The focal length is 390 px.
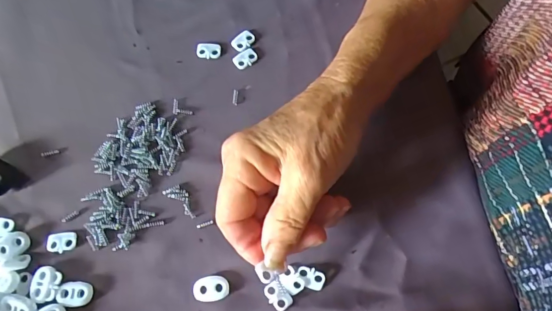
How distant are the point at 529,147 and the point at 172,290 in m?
0.231

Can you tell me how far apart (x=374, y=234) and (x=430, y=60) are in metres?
0.138

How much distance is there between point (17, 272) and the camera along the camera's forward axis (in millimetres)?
254

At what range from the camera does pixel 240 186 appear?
216 millimetres

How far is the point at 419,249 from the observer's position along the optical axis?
26.3 centimetres

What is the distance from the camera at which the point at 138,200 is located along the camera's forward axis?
0.273m

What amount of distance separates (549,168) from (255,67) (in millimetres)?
204

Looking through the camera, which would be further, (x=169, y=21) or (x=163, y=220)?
(x=169, y=21)

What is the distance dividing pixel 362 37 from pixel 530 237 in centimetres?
15.3

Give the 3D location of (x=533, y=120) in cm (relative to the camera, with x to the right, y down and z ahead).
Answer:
(14.1, -1.9, 21.5)

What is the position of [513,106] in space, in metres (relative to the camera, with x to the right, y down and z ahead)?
(0.135, -0.028, 0.223)

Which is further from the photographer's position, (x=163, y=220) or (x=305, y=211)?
(x=163, y=220)

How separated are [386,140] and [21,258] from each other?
26.1 cm

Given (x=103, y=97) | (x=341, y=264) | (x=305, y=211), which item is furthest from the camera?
(x=103, y=97)

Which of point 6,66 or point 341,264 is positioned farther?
point 6,66

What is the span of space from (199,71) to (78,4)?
0.406 ft

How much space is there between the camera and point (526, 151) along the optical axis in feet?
0.721

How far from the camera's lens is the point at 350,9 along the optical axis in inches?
12.86

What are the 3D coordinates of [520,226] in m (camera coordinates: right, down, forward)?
(0.144, 0.042, 0.230)

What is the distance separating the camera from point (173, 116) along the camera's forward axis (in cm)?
29.3

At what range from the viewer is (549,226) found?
8.34 inches

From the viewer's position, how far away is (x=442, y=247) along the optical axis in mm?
263

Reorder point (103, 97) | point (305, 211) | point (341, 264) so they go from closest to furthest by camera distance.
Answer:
point (305, 211) < point (341, 264) < point (103, 97)
